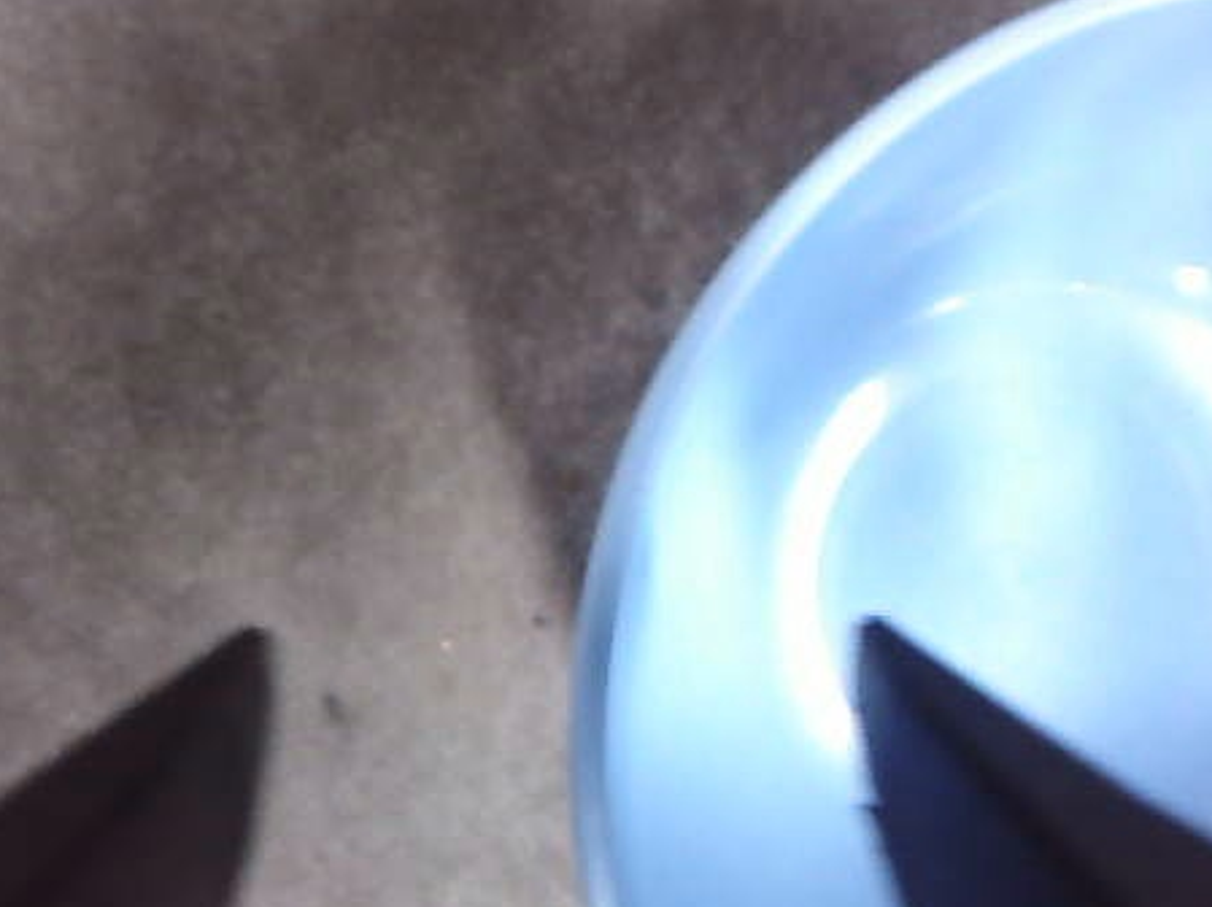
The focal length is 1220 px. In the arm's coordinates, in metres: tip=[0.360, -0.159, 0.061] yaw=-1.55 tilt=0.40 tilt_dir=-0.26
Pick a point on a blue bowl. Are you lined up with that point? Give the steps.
Blue bowl: pixel (1040, 387)
Where the gripper would land: (575, 658)
Gap right in the image ≈ 0.064 m
Gap up in the image ≈ 0.028 m
Image right, in the arm's axes = (cos(yaw), sin(yaw)) = (cos(-1.55), sin(-1.55)) = (0.021, -1.000)
Image up, in the arm's axes = (-sin(yaw), cos(yaw)) = (1.000, 0.021)
Move = gap right × image right + gap up × image up = 0.064 × (0.021, -1.000) + 0.028 × (1.000, 0.021) = (0.029, -0.063) m
New position = tip + move = (0.360, -0.159) + (0.029, -0.063) = (0.389, -0.222) m
Distance to move = √(0.029² + (-0.063)²) = 0.069 m
Lined up (within 0.02 m)? 0.069 ≥ 0.02, so no
